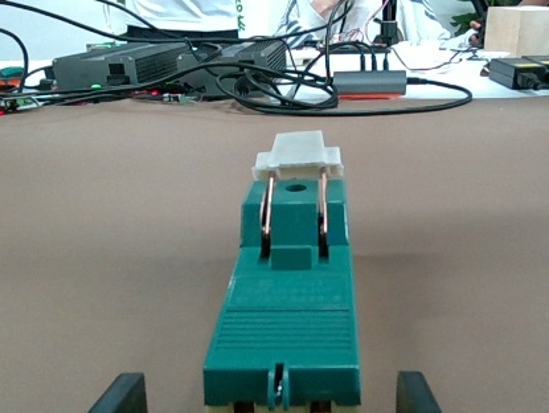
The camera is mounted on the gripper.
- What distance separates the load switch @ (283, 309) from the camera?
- 6 in.
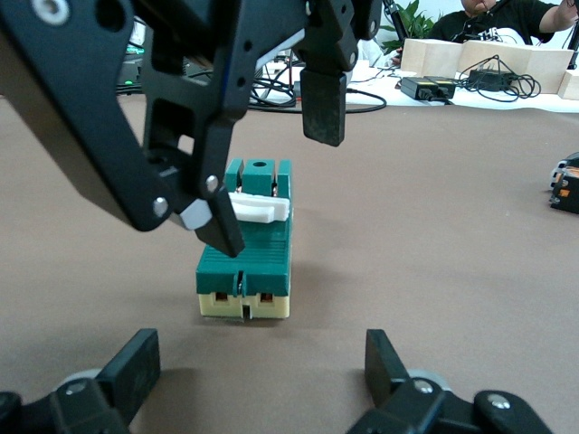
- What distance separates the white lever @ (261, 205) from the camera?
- 7 in.
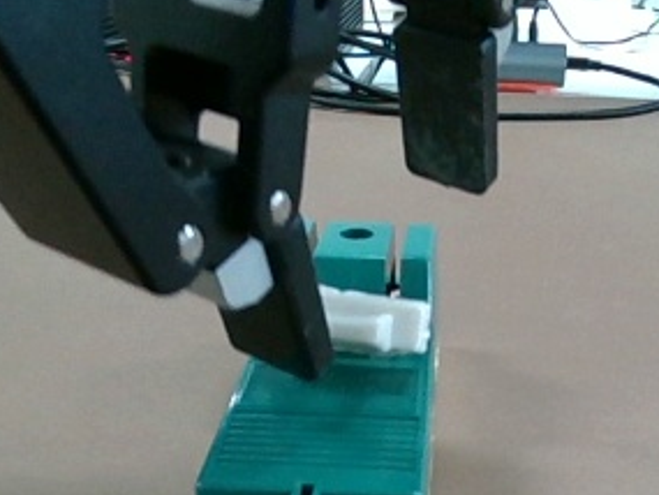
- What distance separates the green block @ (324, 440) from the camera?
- 7 in.
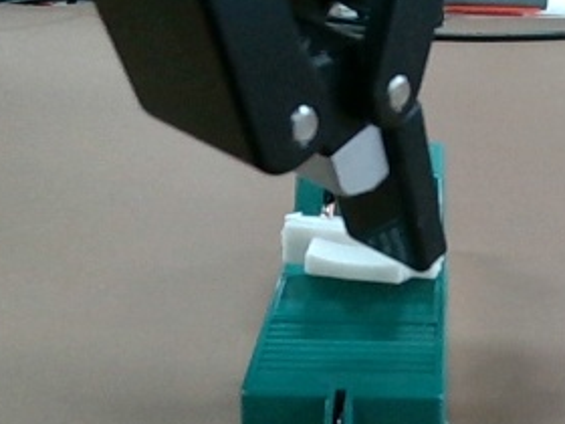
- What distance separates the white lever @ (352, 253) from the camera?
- 7 in.
